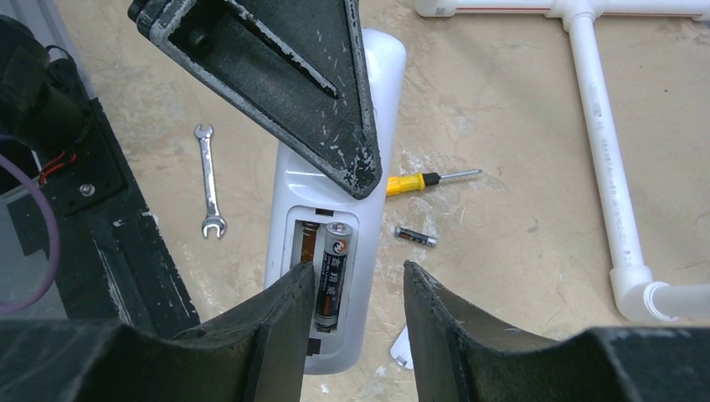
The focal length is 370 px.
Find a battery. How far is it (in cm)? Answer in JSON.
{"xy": [338, 230], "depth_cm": 13.9}
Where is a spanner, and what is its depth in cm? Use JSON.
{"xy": [213, 222], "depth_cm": 37.6}
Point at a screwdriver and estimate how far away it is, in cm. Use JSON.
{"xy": [415, 182], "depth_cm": 37.7}
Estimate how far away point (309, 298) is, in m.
0.13
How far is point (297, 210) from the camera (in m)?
0.14
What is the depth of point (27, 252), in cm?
36.7
